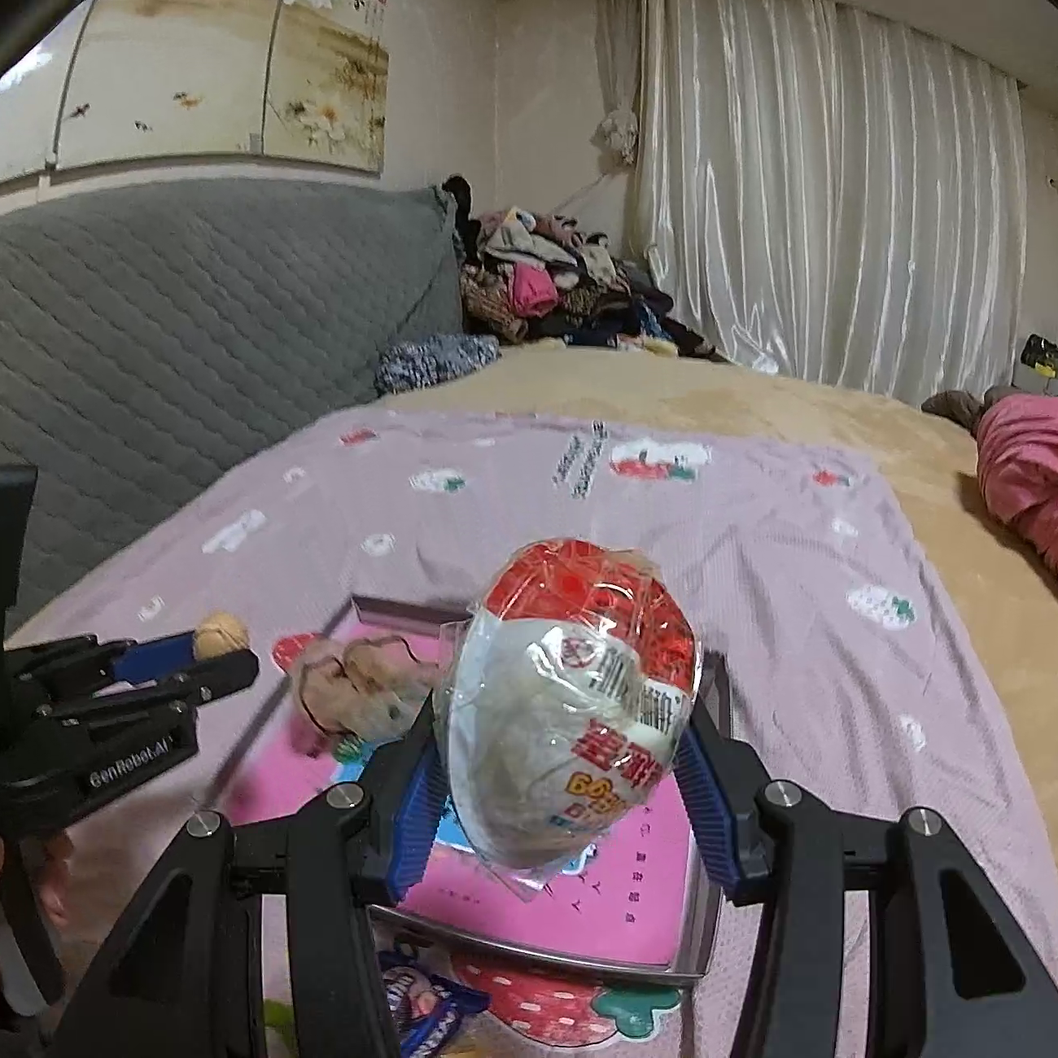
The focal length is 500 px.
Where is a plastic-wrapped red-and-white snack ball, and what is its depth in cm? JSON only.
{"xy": [572, 684], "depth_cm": 8.7}
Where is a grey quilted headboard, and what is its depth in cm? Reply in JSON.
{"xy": [255, 325], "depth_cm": 73.2}
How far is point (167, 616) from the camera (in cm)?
38.7
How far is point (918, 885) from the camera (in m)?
0.046
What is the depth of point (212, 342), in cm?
64.3
